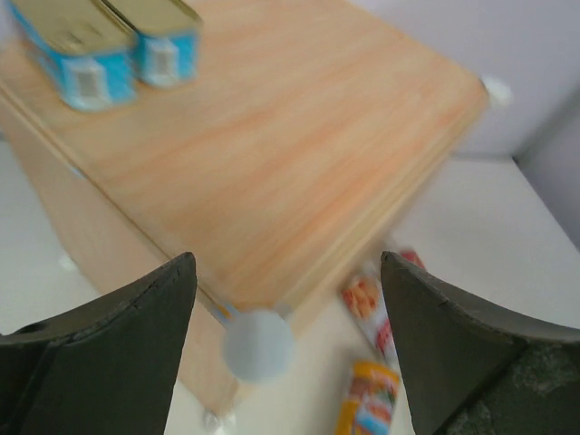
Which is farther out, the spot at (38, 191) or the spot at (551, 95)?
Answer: the spot at (551, 95)
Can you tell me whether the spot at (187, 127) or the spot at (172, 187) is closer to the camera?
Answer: the spot at (172, 187)
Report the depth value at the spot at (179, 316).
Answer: 12.6 cm
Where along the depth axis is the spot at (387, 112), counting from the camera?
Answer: 33.0 cm
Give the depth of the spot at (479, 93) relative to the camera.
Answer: 39.0 cm
